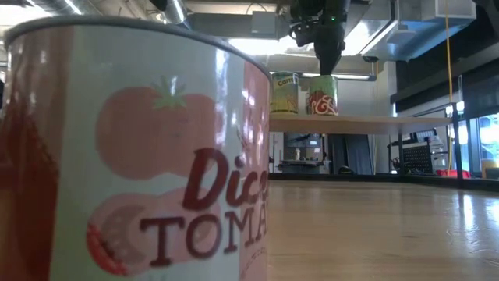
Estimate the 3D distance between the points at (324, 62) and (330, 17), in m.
0.09
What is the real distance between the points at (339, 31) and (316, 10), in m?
0.15
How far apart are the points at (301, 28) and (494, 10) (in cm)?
32.4
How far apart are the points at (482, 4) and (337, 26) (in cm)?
24.4
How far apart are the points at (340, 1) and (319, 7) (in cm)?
5.4
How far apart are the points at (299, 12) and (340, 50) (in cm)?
15.0
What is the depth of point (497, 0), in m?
0.41
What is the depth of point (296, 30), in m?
0.56
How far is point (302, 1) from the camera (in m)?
0.59
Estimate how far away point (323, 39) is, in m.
0.55
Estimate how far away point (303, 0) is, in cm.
58.4
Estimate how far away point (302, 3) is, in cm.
58.8
